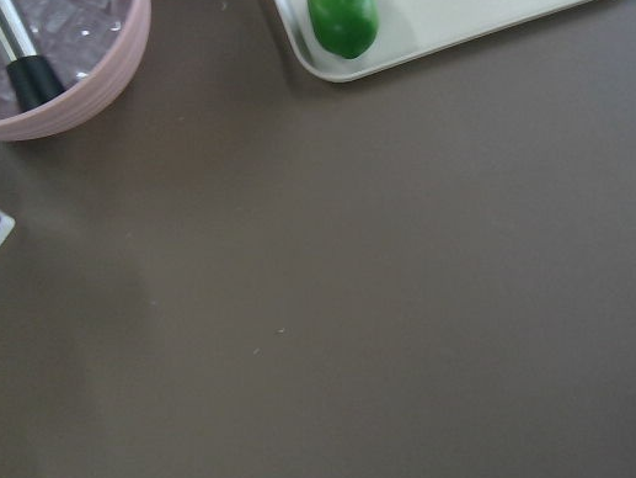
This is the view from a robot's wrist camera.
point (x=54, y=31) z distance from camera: 38 centimeters
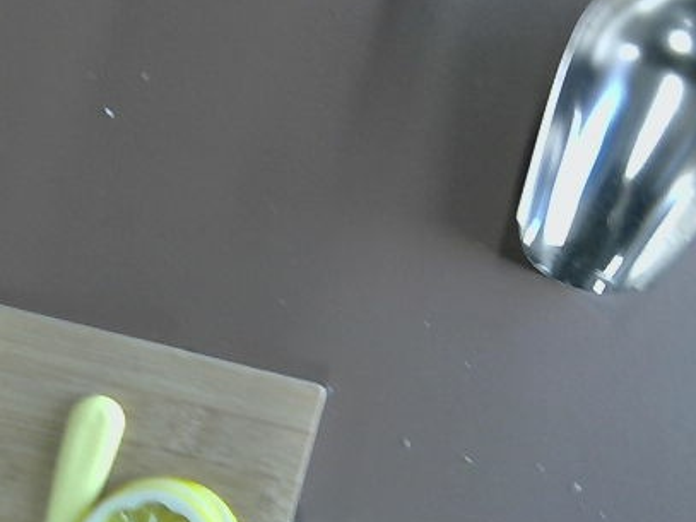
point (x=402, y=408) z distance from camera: 36 centimeters
